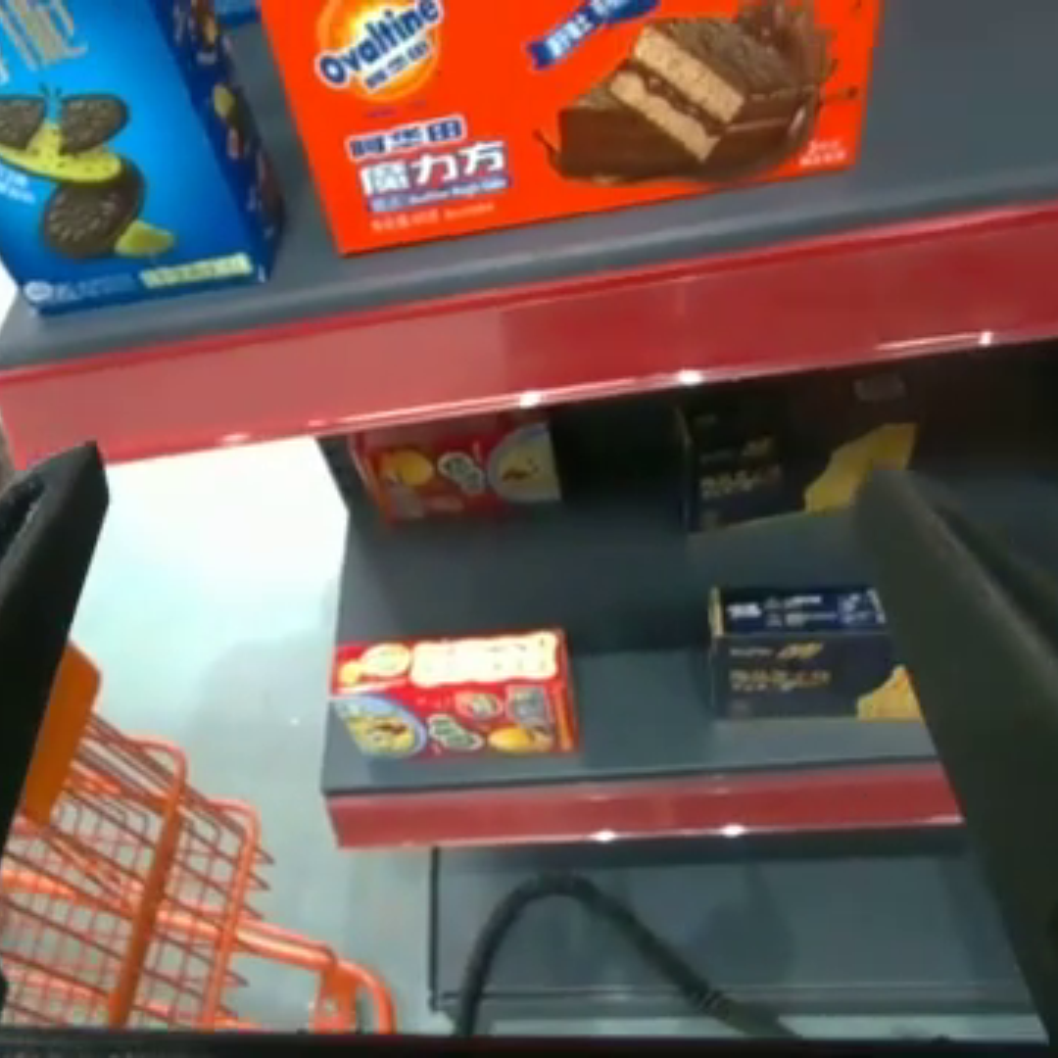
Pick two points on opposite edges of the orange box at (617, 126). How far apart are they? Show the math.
Physical size ~ 17.4 cm
Edge pixels: (298, 126), (859, 126)
Size in the image = 859 - 298 = 561 px
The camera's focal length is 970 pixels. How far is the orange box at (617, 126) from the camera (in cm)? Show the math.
Distance from the camera = focal length * physical size / size in the image = 970 * 17.4 / 561 = 30.1 cm
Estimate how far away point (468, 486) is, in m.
0.845
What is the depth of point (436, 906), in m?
1.196
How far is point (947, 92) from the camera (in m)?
0.324
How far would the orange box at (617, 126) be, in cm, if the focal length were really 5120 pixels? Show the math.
Distance from the camera = focal length * physical size / size in the image = 5120 * 17.4 / 561 = 158.8 cm
